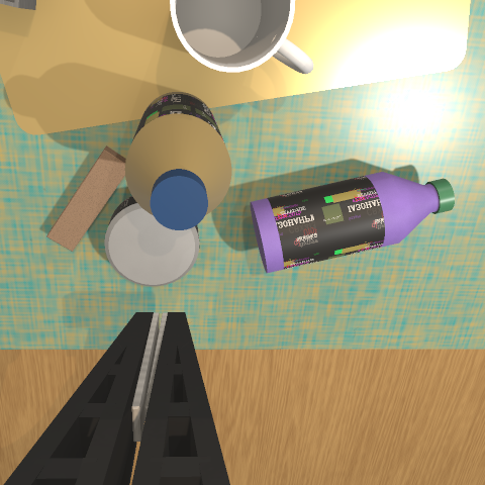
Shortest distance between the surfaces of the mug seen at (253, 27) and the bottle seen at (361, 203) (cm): 10.3 cm
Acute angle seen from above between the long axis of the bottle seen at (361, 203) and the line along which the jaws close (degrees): 13 deg
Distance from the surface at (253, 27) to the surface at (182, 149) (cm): 17.2 cm
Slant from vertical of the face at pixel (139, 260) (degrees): 90 deg
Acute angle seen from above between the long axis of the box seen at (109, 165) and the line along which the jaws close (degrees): 54 deg
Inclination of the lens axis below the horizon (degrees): 64 deg
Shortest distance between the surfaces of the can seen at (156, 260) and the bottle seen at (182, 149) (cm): 2.4 cm
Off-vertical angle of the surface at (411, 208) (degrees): 56 deg
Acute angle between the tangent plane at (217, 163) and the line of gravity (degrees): 29 deg
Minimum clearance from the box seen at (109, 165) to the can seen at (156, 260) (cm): 1.1 cm
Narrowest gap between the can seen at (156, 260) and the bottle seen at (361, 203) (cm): 5.3 cm
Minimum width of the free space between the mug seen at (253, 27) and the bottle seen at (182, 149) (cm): 3.1 cm
